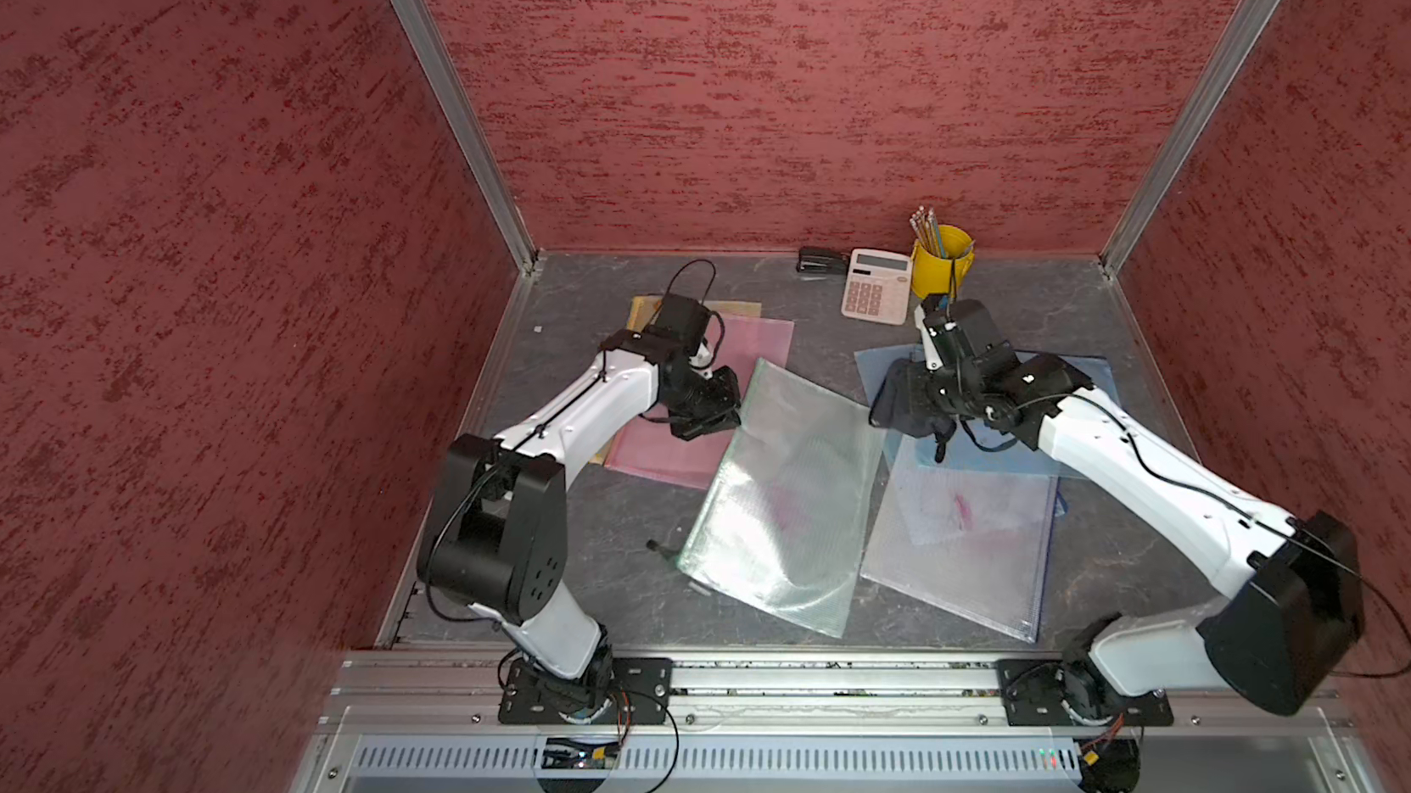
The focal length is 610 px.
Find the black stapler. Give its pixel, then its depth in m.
(813, 262), 1.204 m
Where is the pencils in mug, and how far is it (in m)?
(925, 224), 1.056 m
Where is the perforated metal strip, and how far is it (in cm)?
(474, 758), 71.5 cm
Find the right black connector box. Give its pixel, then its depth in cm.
(1111, 767), 72.3 cm
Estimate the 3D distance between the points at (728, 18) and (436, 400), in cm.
74.6
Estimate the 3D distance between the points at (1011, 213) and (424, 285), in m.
1.018
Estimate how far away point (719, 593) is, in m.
0.811
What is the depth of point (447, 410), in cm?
100.1
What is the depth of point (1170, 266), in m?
1.106
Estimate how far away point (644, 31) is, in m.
0.909
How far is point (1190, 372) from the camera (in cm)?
104.0
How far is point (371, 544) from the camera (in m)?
0.819
